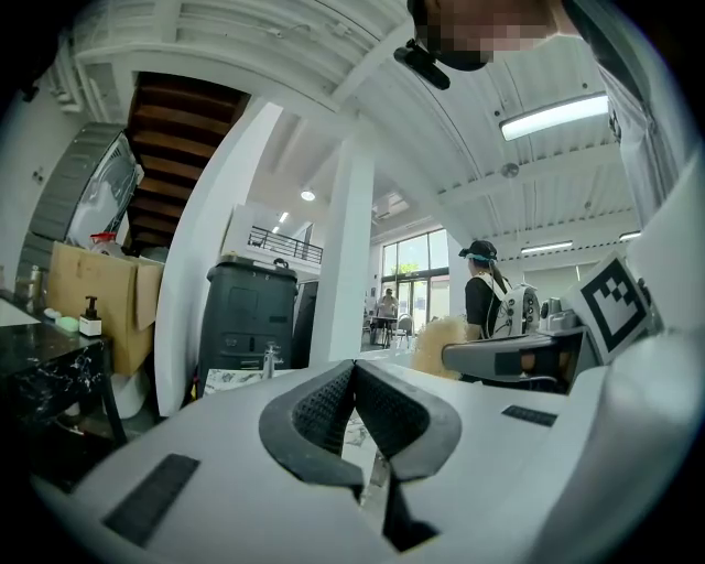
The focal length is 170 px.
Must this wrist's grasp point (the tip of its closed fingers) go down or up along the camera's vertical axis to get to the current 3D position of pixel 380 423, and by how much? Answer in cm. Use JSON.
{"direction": "down", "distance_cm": 2.4}

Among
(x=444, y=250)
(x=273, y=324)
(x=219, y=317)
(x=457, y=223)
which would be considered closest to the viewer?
(x=219, y=317)

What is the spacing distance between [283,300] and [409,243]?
486.2 cm

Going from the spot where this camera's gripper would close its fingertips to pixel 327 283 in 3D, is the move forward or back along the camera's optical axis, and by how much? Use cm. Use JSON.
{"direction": "forward", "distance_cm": 99.1}

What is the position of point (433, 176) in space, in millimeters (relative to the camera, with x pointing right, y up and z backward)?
(1328, 1721, -2241)

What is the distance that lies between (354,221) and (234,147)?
42.24 inches

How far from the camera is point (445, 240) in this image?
4.39 meters

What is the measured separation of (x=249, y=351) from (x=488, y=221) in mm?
4690

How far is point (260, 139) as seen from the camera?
153.3 centimetres

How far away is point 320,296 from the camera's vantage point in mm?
1133

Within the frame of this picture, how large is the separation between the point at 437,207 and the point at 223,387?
3.46 m

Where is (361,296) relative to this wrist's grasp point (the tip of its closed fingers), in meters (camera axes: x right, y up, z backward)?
(0.070, -0.035, -1.029)

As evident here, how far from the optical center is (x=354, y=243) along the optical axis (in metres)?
1.13

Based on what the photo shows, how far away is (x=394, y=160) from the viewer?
1.87 meters

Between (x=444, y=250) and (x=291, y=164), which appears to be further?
(x=444, y=250)

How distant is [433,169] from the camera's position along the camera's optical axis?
2.09 metres

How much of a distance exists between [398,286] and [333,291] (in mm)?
4307

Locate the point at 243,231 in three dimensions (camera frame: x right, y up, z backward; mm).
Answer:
(-1533, 755, -2113)

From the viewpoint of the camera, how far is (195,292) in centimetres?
98.3

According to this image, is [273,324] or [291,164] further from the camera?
[291,164]

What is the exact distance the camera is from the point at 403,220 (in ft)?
13.21

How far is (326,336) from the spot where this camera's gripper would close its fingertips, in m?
0.92

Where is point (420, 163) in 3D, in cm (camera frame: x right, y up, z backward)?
(103.0, 178.4, -204.6)

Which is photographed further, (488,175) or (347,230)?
(488,175)

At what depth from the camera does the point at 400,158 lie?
75.13 inches

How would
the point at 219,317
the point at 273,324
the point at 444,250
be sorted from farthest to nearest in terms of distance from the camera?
the point at 444,250
the point at 273,324
the point at 219,317

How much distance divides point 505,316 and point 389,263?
4.59 m
